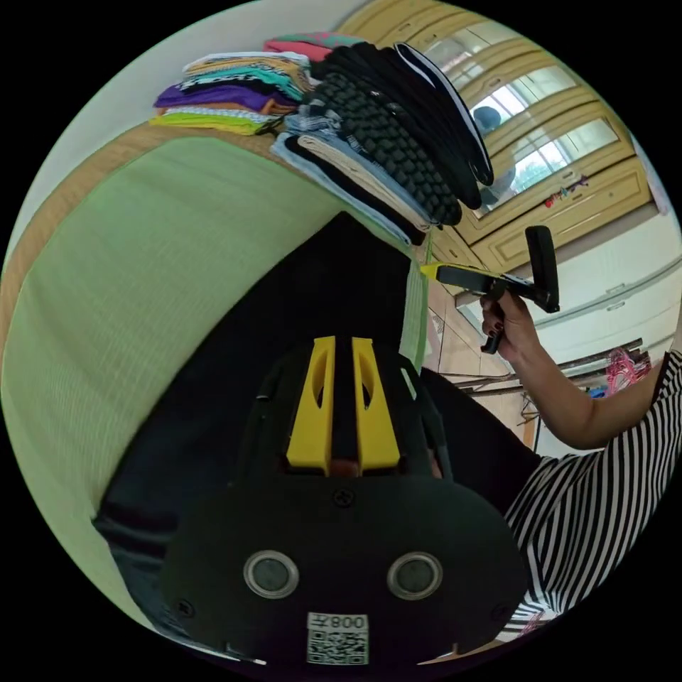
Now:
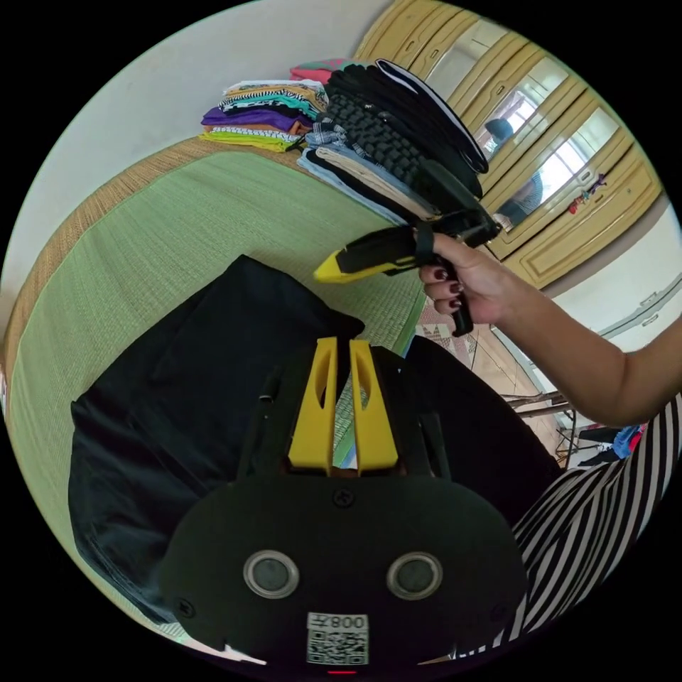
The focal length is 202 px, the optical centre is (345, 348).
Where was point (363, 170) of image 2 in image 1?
[355, 167]
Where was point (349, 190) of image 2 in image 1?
[335, 186]
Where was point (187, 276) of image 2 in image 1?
[161, 341]
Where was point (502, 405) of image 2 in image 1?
[492, 424]
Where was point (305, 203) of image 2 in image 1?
[288, 209]
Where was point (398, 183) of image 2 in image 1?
[396, 187]
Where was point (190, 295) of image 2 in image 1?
[174, 369]
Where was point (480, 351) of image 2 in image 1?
[448, 330]
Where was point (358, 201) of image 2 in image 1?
[346, 202]
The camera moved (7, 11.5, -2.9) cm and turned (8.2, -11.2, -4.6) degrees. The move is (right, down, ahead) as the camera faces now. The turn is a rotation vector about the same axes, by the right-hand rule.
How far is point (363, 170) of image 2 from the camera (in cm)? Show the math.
In image 1: (355, 167)
Lens distortion: too large to triangulate
Estimated depth ~ 37.1 cm
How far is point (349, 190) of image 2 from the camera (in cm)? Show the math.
In image 1: (335, 186)
Lens distortion: too large to triangulate
Estimated depth ~ 42.8 cm
